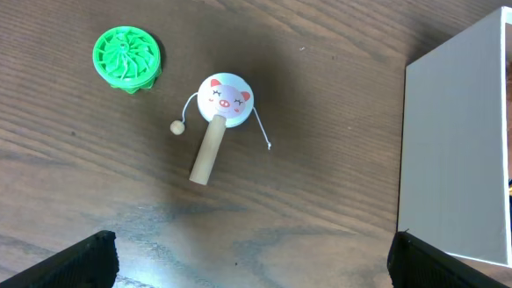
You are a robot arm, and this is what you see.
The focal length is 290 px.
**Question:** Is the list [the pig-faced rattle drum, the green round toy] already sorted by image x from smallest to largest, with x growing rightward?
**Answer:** no

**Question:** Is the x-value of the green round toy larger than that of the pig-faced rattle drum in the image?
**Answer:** no

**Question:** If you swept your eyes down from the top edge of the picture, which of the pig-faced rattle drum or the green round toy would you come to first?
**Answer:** the green round toy

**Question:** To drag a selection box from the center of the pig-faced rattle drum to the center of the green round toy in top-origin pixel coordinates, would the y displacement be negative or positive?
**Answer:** negative

